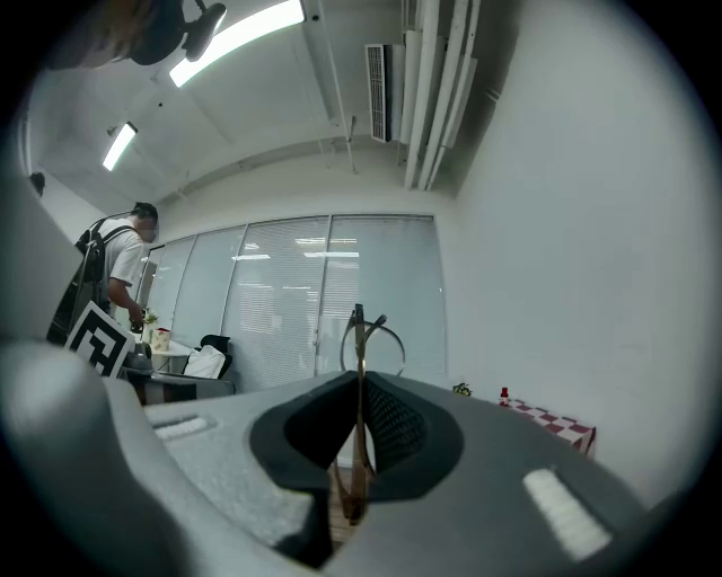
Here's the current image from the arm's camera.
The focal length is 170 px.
How far off is the spot at pixel (410, 206) from whoever took this picture? In cm, please. 165
Guess how far the spot at pixel (264, 275) is from the lens. In cm, please. 161
How much extra distance from the camera does the spot at pixel (256, 204) have compared with the spot at pixel (480, 174)? In cm, please. 76
How far is the spot at pixel (395, 131) from where the picture was taken? In cm, please. 122
Give the 3D distance separating the spot at pixel (256, 204) and the spot at pixel (410, 206). In cm, please. 190
Can you tell me which is farther away, the spot at pixel (219, 338) or the spot at pixel (234, 166)? spot at pixel (234, 166)
How far is the spot at pixel (264, 275) located from the spot at pixel (395, 131)? In cm, please. 189
